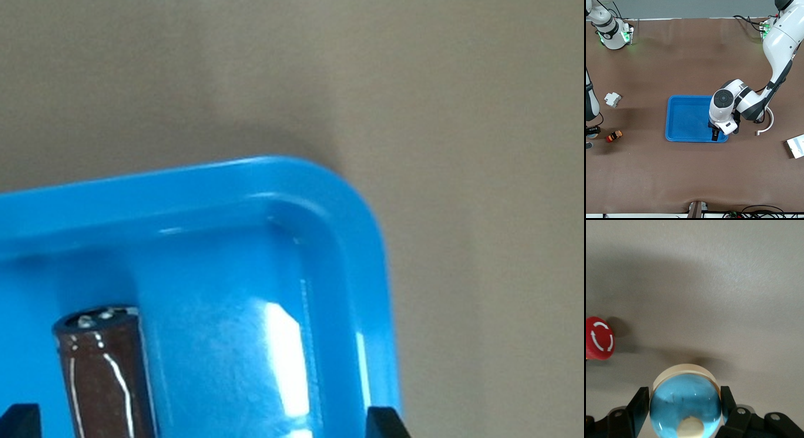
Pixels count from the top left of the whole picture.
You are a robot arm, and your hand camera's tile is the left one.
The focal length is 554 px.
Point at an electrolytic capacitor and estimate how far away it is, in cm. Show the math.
Pixel: (110, 407)
Endpoints: (72, 412), (150, 397)
Span in pixels = sqrt((150 - 72)^2 + (412 - 397)^2) = 79 px
Physical span ≈ 2.6 cm
Depth = focal length * physical span / span in pixels = 554 * 2.6 / 79 = 18.2 cm
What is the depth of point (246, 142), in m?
0.20
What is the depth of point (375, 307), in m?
0.18
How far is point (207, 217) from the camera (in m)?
0.19
